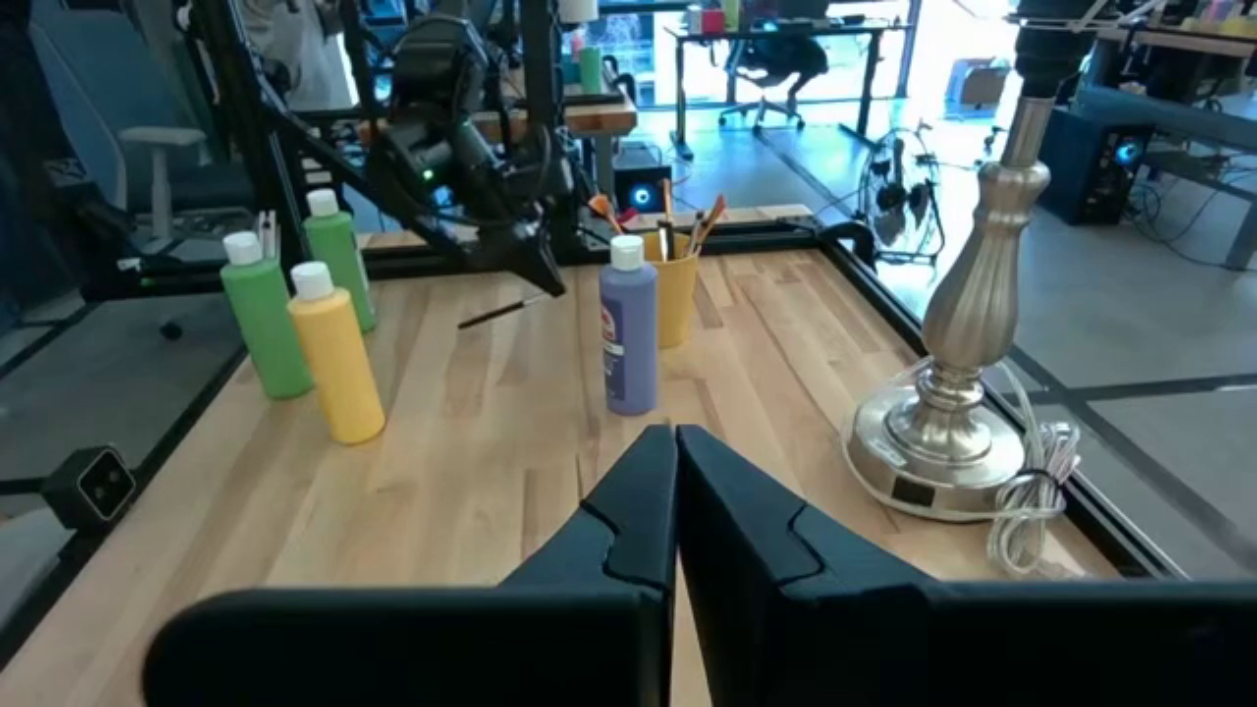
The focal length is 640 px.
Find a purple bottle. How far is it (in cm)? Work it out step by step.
Pixel: (631, 277)
Opposite edges: (603, 325), (656, 325)
Span in pixels = 656 − 603 = 53 px
True span ≈ 4.6 cm
Depth = focal length × true span / span in pixels = 640 × 4.6 / 53 = 55.5 cm
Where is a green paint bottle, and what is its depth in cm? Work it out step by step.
Pixel: (256, 285)
Opposite edges: (236, 235), (294, 395)
Span in pixels = √((294 − 236)² + (395 − 235)²) = 170 px
True span ≈ 16.3 cm
Depth = focal length × true span / span in pixels = 640 × 16.3 / 170 = 61.4 cm
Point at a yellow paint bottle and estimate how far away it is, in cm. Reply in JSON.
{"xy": [321, 311], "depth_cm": 50.1}
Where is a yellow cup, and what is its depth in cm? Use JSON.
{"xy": [678, 271], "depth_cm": 64.1}
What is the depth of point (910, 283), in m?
2.532
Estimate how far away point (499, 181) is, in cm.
60.9
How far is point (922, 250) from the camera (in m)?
2.675
